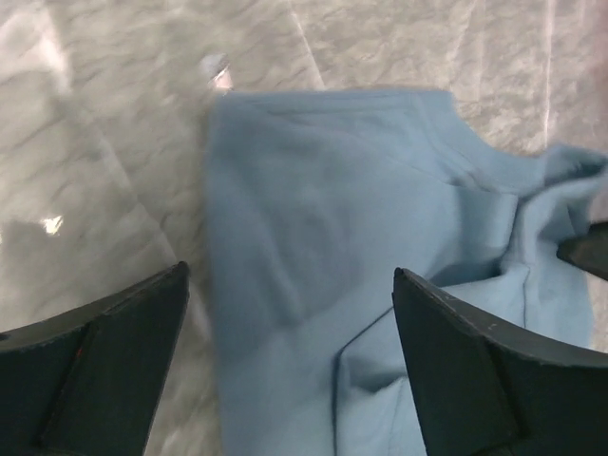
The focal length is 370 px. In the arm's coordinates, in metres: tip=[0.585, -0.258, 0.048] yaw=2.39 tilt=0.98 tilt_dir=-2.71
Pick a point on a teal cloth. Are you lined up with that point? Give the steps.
Teal cloth: at (336, 189)
Going straight down, the gripper lands at: (264, 268)
Error right in the image ≈ 0.037 m
Error up in the image ≈ 0.038 m
Image right, in the arm's axes = (cos(yaw), sin(yaw)) = (cos(2.39), sin(2.39)) = (-0.731, 0.683)
Image up, in the arm's axes = (-sin(yaw), cos(yaw)) = (-0.683, -0.731)
Move = error right × image right + error up × image up = 0.037 × (-0.731, 0.683) + 0.038 × (-0.683, -0.731) = (-0.053, -0.003) m
New position = tip + move = (0.585, -0.258) + (-0.053, -0.003) = (0.532, -0.261) m
Length of the move = √((-0.053)² + (-0.003)²) = 0.053 m
Lined up (within 0.02 m)? 0.053 ≥ 0.02, so no
